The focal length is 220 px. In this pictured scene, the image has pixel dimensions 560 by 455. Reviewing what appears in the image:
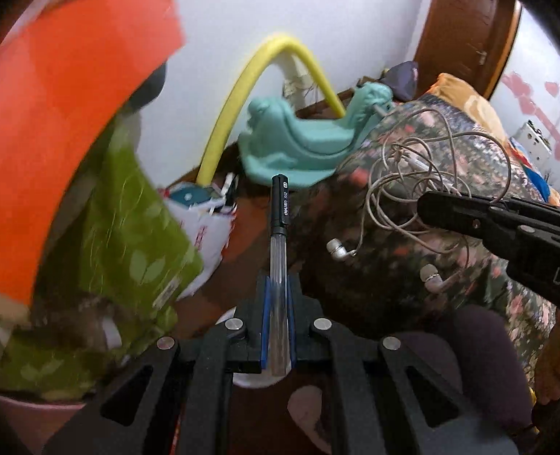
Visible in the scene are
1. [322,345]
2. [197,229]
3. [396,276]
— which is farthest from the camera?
[197,229]

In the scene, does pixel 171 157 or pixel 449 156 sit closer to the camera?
pixel 449 156

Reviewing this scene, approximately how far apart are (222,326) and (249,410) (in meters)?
0.63

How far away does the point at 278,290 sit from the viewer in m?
0.11

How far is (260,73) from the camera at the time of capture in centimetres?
67.0

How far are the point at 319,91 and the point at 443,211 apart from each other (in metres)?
1.27

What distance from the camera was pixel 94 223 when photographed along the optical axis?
0.14 m

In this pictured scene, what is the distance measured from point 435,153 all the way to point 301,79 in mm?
850

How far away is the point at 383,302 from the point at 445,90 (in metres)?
0.72

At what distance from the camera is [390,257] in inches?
12.23

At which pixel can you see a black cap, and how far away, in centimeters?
[279,222], 13.8 centimeters

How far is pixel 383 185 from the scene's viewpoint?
0.877 feet

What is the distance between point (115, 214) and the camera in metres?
0.15

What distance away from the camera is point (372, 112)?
687 mm

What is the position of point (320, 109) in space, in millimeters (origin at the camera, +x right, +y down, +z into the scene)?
(243, -711, 1198)

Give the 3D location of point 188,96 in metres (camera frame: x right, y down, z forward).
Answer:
(-0.288, -0.413, 0.572)

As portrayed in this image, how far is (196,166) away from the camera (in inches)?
31.88

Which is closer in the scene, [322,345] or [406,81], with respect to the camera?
[322,345]

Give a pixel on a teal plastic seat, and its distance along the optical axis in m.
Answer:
[300,143], 0.743 m

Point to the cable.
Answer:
(416, 172)

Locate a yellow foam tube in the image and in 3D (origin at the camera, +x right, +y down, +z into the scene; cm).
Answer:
(243,85), at (-13.0, -50.4, 66.5)
